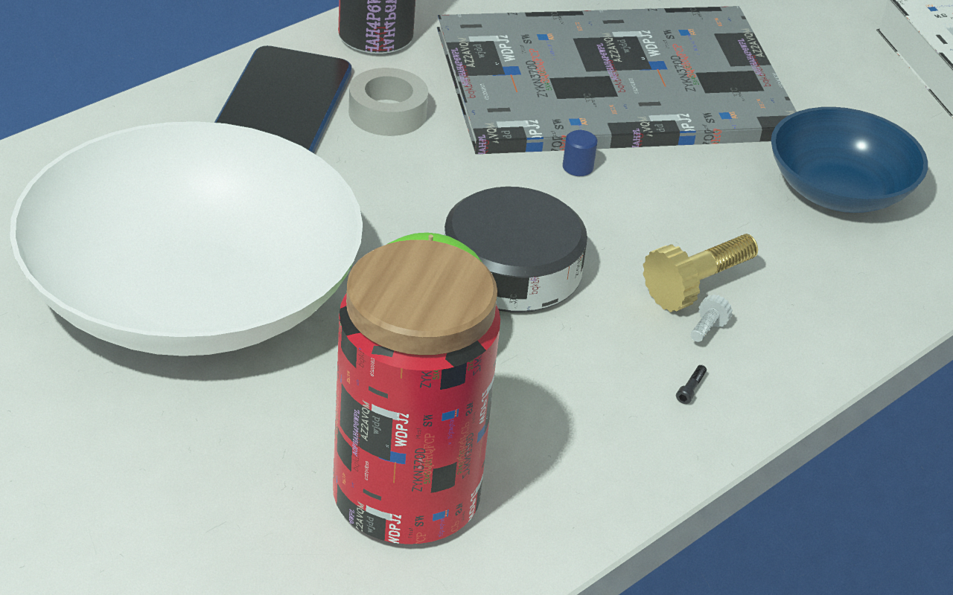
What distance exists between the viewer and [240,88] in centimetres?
121.4

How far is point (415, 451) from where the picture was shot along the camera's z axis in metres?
0.879

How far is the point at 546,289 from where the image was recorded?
106.3 centimetres

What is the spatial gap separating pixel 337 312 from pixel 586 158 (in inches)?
8.32

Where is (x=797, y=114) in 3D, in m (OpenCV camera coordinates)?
(0.211, -0.121, 1.204)

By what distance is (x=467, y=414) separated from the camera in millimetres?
876

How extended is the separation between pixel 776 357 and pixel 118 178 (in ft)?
1.335

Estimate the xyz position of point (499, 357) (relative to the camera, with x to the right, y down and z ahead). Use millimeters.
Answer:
(13, 34, 1043)

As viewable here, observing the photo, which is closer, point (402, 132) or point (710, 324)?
point (710, 324)

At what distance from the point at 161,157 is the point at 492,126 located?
223 mm

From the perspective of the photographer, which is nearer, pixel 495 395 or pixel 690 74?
pixel 495 395

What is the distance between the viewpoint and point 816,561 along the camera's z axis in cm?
200.0

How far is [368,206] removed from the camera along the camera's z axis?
3.744 ft

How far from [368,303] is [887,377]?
359 millimetres

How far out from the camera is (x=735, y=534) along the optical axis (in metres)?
2.021

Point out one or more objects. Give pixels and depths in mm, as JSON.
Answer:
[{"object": "can", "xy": [523, 244], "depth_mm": 1068}]

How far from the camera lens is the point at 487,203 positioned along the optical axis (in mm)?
1095

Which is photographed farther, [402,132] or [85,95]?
[85,95]
